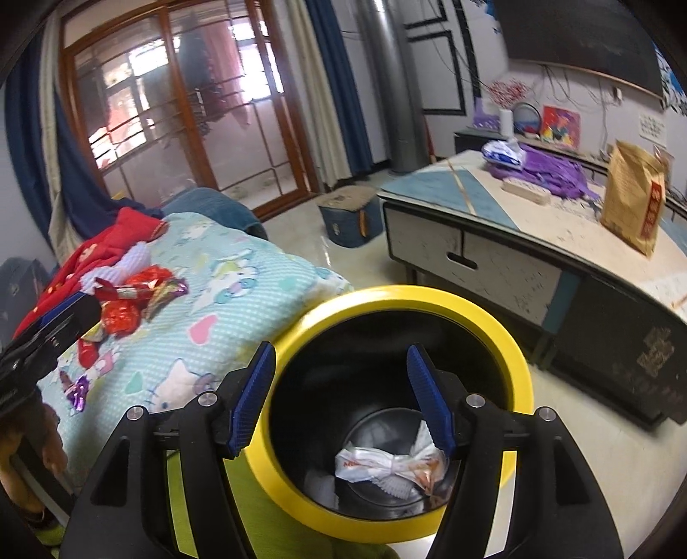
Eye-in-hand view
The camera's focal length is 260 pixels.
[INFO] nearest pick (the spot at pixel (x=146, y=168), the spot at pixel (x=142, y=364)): the spot at pixel (x=142, y=364)
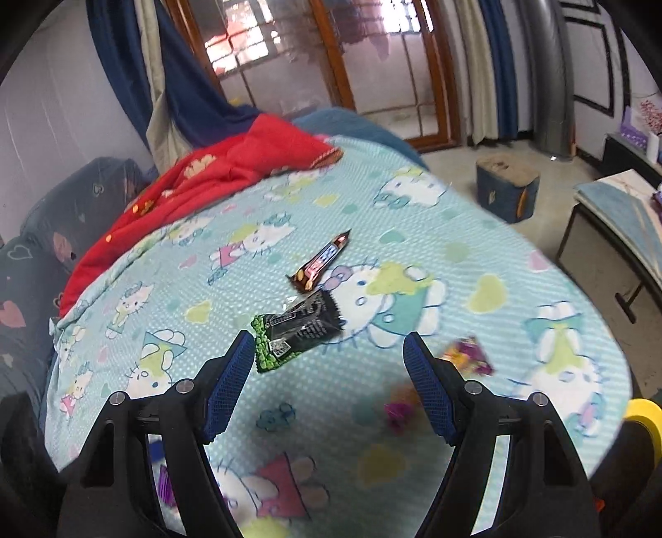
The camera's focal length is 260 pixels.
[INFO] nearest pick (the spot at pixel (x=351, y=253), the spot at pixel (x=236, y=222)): the spot at pixel (x=351, y=253)
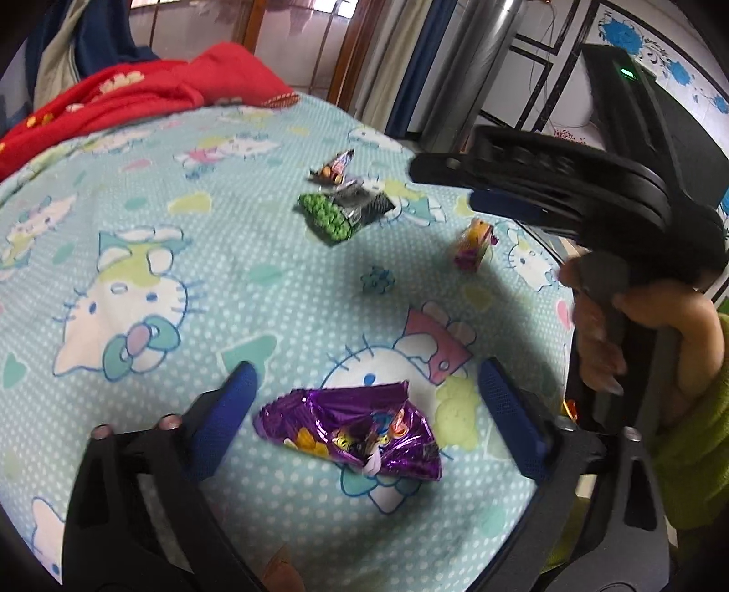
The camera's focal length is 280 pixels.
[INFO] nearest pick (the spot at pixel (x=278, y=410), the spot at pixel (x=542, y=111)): the spot at pixel (x=278, y=410)
